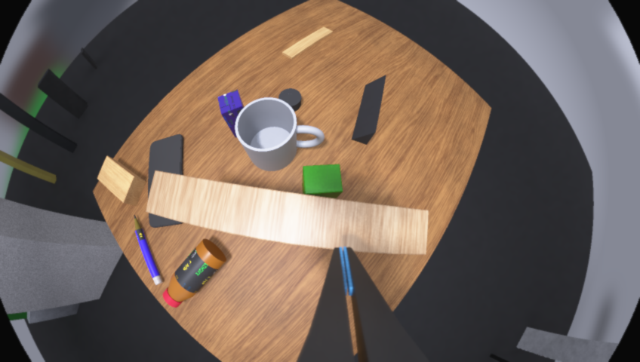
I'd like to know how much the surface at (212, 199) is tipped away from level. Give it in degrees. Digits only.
0
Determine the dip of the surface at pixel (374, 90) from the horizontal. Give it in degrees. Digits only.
60
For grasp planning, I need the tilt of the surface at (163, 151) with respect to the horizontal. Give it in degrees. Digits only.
0
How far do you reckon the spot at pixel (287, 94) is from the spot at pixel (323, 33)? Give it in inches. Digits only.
8
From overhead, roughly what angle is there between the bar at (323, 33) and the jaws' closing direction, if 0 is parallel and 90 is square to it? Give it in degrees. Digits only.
51
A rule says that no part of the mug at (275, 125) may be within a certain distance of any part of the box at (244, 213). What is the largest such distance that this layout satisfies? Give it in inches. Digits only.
2
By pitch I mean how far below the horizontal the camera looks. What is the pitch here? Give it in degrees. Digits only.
75
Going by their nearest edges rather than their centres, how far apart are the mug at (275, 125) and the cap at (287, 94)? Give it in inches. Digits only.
1
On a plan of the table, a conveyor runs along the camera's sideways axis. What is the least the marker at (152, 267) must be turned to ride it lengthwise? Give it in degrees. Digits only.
59
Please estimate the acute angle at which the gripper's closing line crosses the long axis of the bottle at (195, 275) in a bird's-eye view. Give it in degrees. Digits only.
48
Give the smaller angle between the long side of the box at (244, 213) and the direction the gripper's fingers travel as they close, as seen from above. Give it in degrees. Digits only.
7
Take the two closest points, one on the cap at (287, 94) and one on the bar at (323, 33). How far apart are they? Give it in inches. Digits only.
4
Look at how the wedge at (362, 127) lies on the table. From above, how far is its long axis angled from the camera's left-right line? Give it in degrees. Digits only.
74
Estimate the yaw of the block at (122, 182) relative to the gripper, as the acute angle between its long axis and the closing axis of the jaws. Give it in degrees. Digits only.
22
